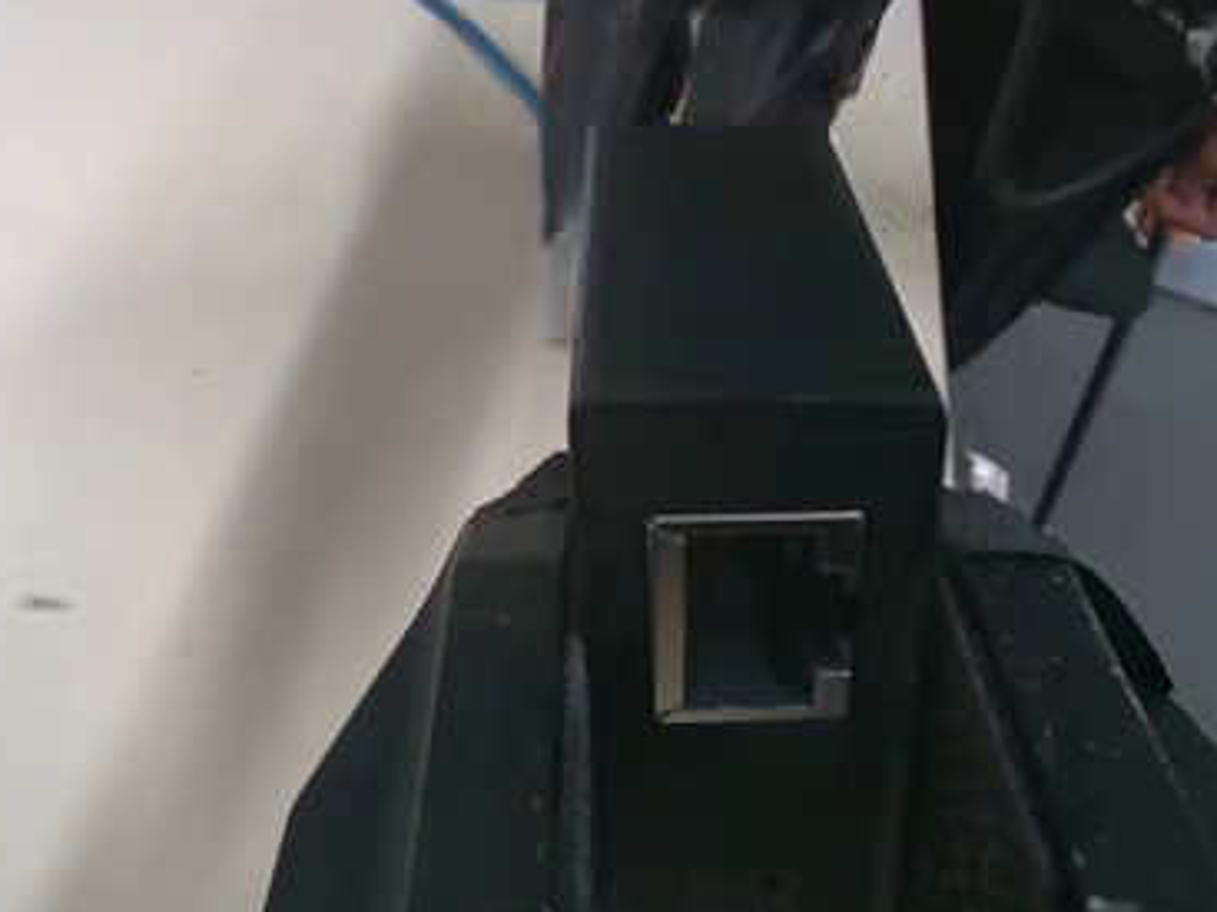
the empty port at <751, 615> - width: 1.1 centimeters.
